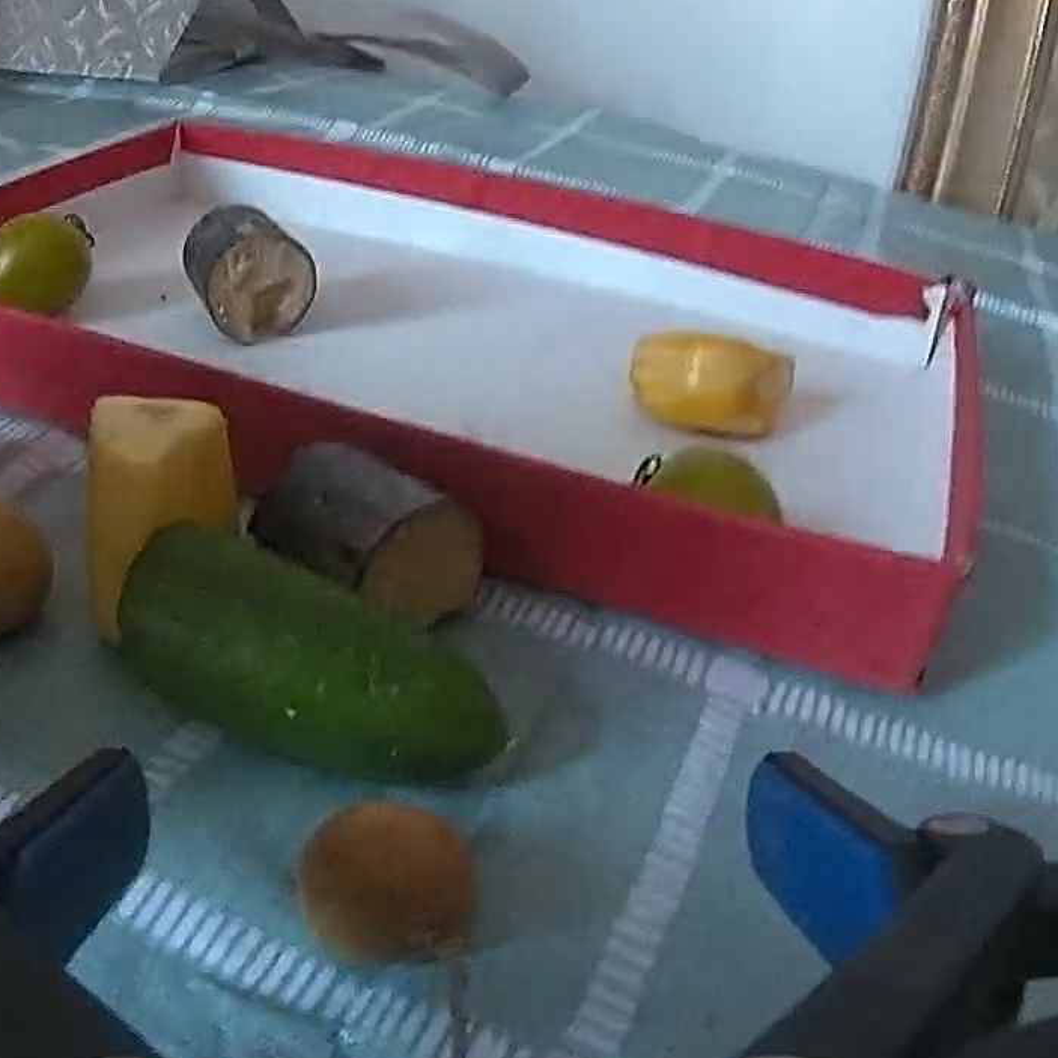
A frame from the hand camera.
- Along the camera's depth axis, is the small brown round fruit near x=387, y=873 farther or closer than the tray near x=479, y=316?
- closer
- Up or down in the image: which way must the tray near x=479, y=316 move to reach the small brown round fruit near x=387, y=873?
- down
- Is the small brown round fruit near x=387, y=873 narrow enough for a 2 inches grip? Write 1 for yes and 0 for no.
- 1
